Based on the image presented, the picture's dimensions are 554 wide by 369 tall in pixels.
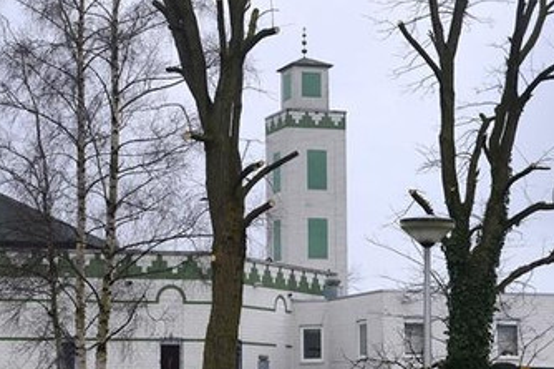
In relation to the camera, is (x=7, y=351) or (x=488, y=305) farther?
(x=7, y=351)

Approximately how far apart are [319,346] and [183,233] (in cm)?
2026

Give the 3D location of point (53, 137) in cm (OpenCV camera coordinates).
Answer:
(-482, -102, 3189)

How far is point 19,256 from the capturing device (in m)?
33.8

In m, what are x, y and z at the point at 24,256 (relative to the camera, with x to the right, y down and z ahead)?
(-5.77, 1.65, 33.66)

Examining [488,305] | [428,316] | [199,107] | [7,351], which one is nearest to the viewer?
[428,316]

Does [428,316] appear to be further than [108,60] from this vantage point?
No

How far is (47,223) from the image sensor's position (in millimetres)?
32406

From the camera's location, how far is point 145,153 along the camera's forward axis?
1280 inches

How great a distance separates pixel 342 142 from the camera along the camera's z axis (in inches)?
2542

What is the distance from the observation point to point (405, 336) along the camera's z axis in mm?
46771

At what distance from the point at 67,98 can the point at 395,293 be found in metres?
20.7

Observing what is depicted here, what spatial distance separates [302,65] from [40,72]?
33.3 metres

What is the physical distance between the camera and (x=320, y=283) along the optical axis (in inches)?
2169

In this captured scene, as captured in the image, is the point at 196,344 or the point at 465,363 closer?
the point at 465,363

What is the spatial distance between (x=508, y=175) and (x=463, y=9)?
3.62 m

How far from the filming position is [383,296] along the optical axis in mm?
49803

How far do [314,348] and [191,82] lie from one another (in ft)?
90.0

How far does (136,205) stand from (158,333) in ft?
53.9

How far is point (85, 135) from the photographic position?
31.8 m

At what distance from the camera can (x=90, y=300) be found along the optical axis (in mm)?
39631

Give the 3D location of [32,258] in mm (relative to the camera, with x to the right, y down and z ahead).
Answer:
(-5486, 1657, 33083)

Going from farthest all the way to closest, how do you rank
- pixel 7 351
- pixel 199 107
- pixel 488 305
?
1. pixel 7 351
2. pixel 488 305
3. pixel 199 107
